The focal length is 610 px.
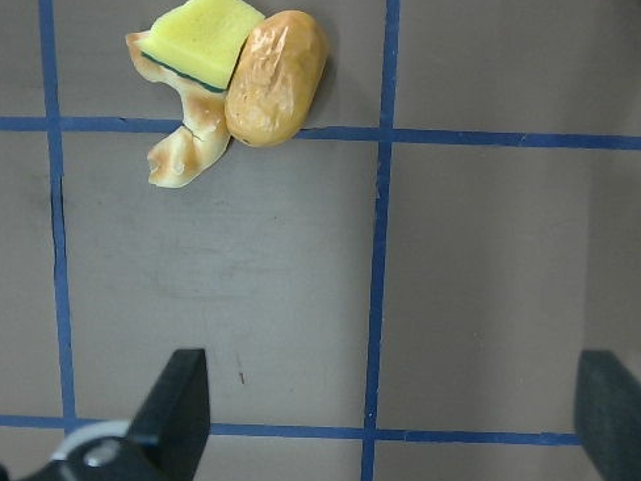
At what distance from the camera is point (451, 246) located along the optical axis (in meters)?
0.447

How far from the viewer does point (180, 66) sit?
0.387 metres

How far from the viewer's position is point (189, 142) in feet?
1.385

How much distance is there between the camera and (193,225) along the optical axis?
45.4cm

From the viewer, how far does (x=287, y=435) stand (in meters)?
0.476

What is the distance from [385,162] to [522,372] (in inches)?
7.48

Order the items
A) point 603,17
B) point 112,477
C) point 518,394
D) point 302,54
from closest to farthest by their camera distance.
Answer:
1. point 112,477
2. point 302,54
3. point 603,17
4. point 518,394

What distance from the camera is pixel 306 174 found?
444 mm

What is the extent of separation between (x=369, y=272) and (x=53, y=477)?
0.359 meters

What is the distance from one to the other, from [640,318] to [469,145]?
0.603 ft

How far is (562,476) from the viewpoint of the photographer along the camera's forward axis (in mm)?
468

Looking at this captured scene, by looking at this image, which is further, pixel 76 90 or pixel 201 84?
pixel 76 90

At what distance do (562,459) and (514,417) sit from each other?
0.167 feet

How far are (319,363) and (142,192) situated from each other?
184 millimetres

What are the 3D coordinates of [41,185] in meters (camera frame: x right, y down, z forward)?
(-0.205, -0.040, 0.453)

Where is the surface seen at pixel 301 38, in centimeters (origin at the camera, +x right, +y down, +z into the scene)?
(-1.2, -12.8, 38.4)

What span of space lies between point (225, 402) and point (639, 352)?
316 millimetres

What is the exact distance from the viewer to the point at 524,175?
436 millimetres

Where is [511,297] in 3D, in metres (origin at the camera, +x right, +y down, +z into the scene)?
(0.143, 0.043, 0.451)

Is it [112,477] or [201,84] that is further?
[201,84]

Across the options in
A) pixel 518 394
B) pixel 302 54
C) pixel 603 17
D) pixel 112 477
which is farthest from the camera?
pixel 518 394

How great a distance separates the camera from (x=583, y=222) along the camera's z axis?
1.443ft
